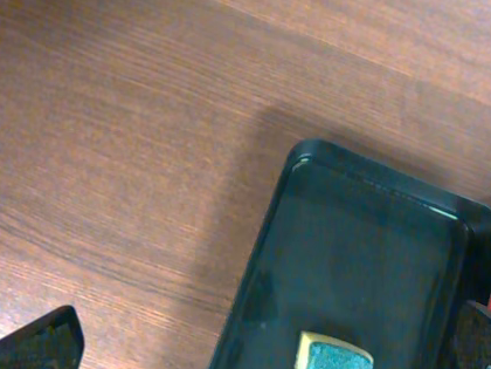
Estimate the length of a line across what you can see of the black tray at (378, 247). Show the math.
Actual size ≈ 17.9 cm
Edge pixels: (248, 265), (445, 340)
Size in the image = √((445 − 248)² + (340 − 265)²) = 211 px
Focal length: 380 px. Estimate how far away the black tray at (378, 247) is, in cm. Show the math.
Depth = focal length × actual size ÷ size in the image = 380 × 17.9 ÷ 211 = 32.2 cm
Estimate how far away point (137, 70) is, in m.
0.344
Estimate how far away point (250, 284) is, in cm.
31.5
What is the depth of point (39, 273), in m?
0.302
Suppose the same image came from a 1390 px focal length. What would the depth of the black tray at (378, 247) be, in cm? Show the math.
Depth = focal length × actual size ÷ size in the image = 1390 × 17.9 ÷ 211 = 117.9 cm
